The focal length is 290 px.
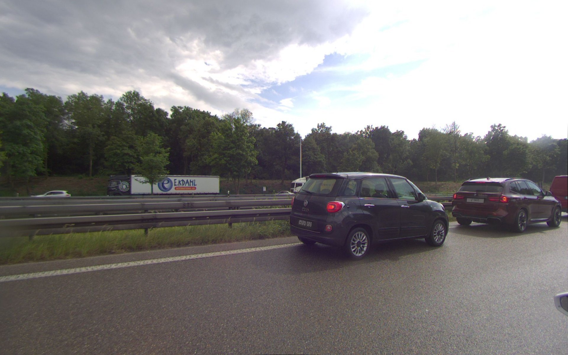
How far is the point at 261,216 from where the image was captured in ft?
25.5

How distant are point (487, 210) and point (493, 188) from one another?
69 cm

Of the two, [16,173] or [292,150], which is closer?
[16,173]

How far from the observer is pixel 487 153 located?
76.0 meters

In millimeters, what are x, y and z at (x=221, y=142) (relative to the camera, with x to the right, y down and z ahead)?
(-8182, -4533, 36704)

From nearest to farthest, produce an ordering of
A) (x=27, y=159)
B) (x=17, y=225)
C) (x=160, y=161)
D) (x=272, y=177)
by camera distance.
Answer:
(x=17, y=225) → (x=160, y=161) → (x=27, y=159) → (x=272, y=177)

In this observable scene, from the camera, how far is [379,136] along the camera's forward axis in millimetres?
76571

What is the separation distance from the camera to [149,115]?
197 ft

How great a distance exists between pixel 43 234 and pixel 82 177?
63190 millimetres

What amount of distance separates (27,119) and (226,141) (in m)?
35.1

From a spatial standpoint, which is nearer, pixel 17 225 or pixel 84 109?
pixel 17 225

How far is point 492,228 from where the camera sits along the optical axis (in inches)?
357

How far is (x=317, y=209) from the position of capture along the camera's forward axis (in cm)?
569

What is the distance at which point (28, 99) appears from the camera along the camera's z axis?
48.0 meters

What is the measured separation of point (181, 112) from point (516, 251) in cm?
6581

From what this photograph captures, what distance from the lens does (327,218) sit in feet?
17.6

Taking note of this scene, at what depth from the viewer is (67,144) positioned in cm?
6805

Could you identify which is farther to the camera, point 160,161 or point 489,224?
point 160,161

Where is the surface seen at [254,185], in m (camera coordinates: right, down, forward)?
(-7.21, 1.23, 67.33)

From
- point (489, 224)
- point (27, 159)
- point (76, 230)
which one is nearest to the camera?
point (76, 230)

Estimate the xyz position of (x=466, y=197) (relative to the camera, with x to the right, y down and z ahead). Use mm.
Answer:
(6022, 569, 9698)

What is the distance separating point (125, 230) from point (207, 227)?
1.76 metres

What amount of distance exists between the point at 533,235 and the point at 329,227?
6745mm
